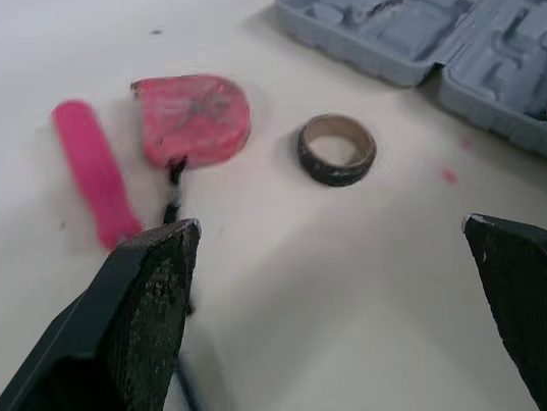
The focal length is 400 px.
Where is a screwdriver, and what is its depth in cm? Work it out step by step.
Pixel: (95, 169)
Edges: (75, 181), (116, 163)
Size in the image = √((116 - 75)² + (181 - 163)²) = 45 px
Physical size ≈ 1.9 cm
Distance = focal length × physical size / size in the image = 400 × 1.9 / 45 = 16.9 cm
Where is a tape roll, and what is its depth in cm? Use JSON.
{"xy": [336, 149], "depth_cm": 21.2}
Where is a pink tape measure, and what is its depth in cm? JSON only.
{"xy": [193, 118], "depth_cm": 20.3}
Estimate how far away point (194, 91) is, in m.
0.217
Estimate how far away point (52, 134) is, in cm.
20.0
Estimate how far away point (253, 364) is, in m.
0.143
